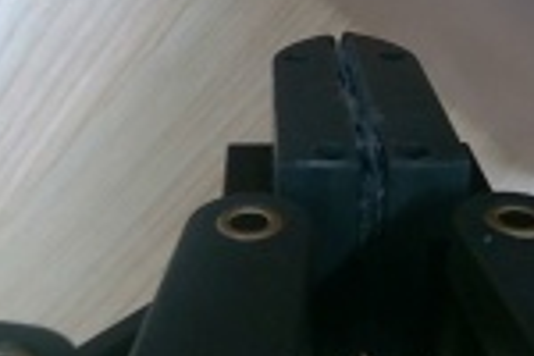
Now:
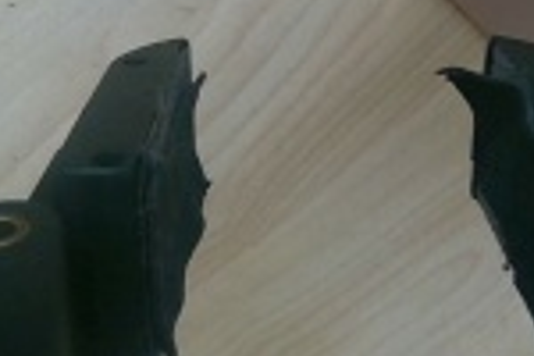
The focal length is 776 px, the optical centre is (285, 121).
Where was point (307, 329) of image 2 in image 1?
out of view
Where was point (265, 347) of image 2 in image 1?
out of view
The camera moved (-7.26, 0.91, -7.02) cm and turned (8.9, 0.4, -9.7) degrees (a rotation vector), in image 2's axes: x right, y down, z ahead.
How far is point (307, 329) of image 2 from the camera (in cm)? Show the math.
Same point in image 1: out of view, so can't triangulate
Estimated depth ≈ 24.3 cm
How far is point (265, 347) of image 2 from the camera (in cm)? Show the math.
Same point in image 1: out of view, so can't triangulate
Estimated depth ≈ 24.2 cm
